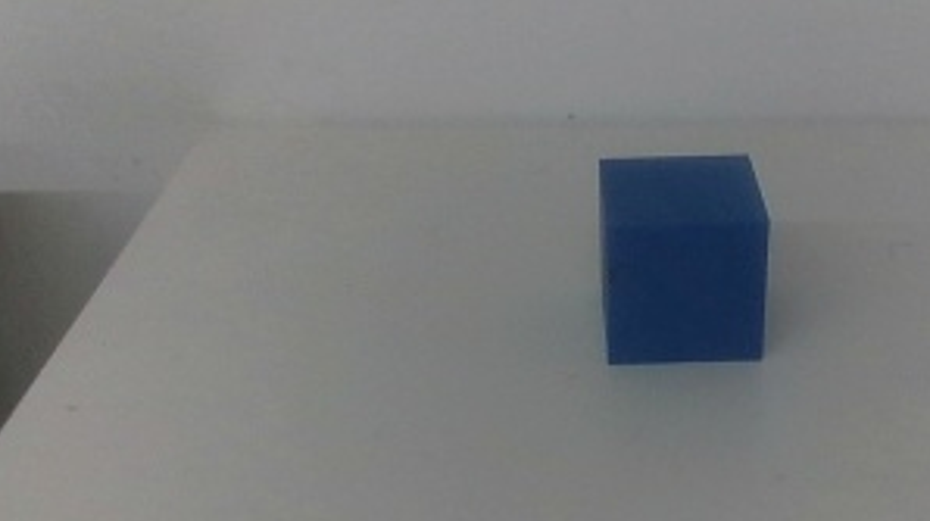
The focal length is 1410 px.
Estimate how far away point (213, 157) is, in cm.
62.4
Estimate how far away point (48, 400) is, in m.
0.46
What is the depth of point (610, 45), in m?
0.61
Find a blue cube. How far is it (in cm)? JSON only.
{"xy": [685, 260], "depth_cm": 43.2}
